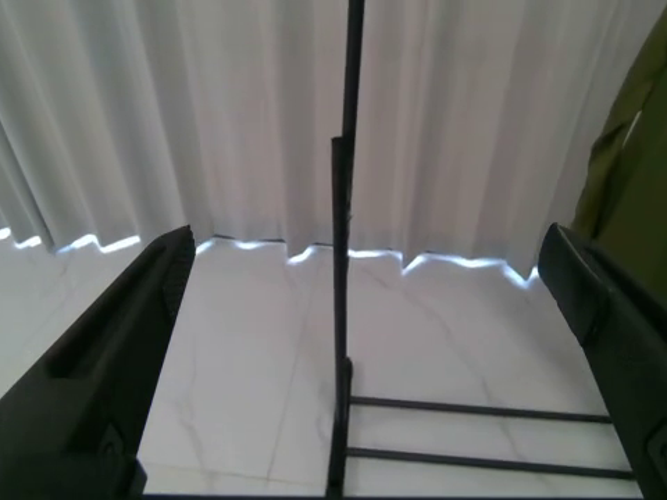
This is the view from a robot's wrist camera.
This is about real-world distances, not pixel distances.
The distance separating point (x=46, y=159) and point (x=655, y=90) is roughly 168 cm.
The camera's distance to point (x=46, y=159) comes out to 151 cm.
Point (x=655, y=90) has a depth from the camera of 75 cm.
